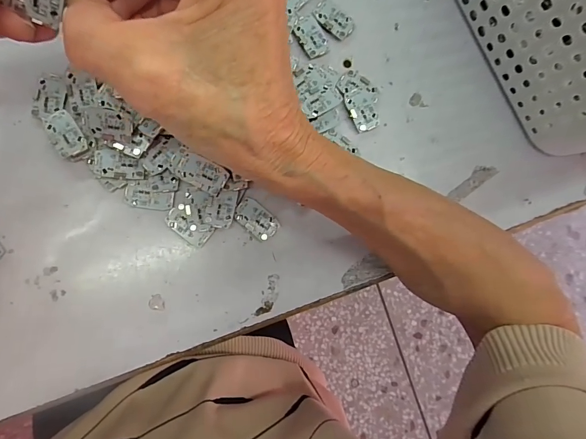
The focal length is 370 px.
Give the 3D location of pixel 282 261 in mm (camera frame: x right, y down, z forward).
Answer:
(-8, 28, 246)

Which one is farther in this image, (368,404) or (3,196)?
(368,404)

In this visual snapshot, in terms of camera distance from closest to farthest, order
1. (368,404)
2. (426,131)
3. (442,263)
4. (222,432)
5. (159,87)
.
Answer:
(159,87) → (442,263) → (426,131) → (222,432) → (368,404)

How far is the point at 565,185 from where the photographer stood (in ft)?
0.976

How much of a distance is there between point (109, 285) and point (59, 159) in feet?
0.277

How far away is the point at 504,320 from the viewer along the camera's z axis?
0.742ft

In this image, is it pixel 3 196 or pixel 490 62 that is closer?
pixel 3 196

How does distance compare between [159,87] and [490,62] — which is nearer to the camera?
[159,87]

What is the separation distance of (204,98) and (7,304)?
18.6cm

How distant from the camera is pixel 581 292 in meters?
1.380

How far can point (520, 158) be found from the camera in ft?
0.952

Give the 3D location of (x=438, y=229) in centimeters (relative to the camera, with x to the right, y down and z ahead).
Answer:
(7.3, 0.5, 19.6)

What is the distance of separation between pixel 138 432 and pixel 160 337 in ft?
0.529

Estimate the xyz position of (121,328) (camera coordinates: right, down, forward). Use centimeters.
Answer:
(-10.7, 6.8, 21.9)

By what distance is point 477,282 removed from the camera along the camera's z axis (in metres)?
0.214

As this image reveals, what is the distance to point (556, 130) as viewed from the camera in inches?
10.61

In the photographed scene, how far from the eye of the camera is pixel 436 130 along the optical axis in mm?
279

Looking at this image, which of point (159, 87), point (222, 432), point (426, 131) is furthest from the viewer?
point (222, 432)

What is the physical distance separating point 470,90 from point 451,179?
2.69 inches

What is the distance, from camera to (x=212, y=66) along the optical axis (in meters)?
0.122

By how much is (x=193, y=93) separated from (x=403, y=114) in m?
0.191

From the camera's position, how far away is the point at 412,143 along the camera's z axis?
0.274 m

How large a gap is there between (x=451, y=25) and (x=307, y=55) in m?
0.115
